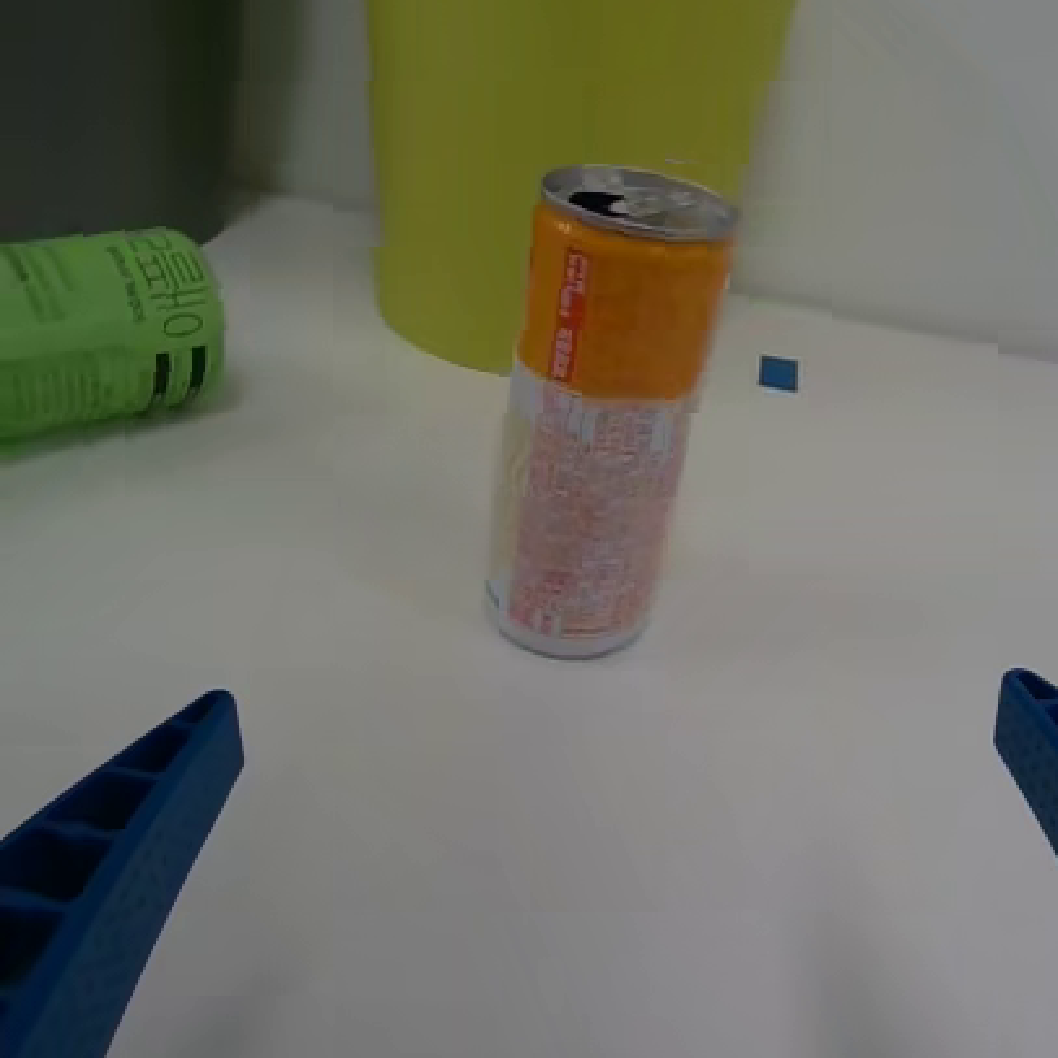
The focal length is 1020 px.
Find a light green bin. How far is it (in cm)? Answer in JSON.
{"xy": [557, 79], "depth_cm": 38.3}
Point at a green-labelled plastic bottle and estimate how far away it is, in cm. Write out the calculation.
Pixel: (100, 331)
Edges: (101, 236), (116, 425)
Size in the image = √((116 − 101)² + (425 − 236)²) = 190 px
Real size ≈ 6.6 cm
Depth = focal length × real size / size in the image = 1020 × 6.6 / 190 = 35.4 cm
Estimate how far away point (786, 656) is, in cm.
32.0
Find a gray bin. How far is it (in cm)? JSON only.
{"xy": [118, 1], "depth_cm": 42.3}
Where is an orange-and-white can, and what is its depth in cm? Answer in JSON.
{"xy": [606, 414], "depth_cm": 25.8}
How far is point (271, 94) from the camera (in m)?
0.583
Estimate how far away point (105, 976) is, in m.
0.102
